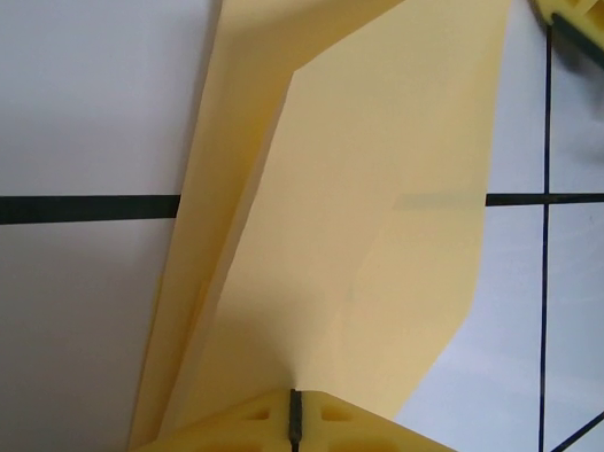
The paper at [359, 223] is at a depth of 10.0 cm.
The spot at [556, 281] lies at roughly 17.2 cm from the camera.
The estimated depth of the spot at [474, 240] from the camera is 13.6 cm.
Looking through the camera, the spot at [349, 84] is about 9.2 cm away.
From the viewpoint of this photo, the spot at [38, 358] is 6.5 cm away.
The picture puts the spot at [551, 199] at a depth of 16.8 cm.
